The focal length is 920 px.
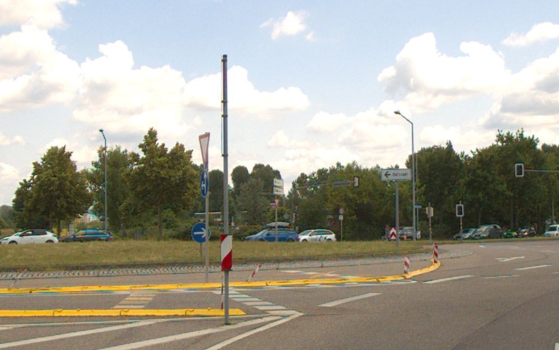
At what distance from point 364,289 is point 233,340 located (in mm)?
8022

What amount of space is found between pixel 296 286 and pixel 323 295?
6.98 ft

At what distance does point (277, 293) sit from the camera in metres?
18.1

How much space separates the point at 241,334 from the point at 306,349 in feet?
5.21

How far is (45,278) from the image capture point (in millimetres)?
22076

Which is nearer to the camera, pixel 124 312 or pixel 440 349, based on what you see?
pixel 440 349

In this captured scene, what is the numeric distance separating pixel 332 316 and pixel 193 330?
2.67 meters

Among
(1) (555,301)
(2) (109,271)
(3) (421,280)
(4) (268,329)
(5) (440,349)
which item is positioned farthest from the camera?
(2) (109,271)

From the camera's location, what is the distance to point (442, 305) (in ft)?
52.8

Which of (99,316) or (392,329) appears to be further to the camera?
(99,316)

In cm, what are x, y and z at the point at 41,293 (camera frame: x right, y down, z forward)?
(-473, 225, 1822)

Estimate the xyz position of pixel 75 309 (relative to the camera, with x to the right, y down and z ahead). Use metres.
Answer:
(-3.40, 2.13, 15.29)

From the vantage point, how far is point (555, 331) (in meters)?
12.6

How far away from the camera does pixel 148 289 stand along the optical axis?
1894 cm

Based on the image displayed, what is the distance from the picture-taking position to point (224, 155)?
1339cm

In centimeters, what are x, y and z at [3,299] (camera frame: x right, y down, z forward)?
(-508, 219, 1689)

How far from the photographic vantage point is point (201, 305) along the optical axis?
15.8 m

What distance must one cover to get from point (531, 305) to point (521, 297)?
1337 millimetres

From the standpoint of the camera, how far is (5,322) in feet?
43.4

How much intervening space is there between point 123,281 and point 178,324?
8.28 meters

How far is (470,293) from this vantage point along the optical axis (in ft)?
60.1

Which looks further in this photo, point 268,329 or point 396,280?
point 396,280

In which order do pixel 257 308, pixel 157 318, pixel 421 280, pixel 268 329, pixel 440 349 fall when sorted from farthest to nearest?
pixel 421 280, pixel 257 308, pixel 157 318, pixel 268 329, pixel 440 349
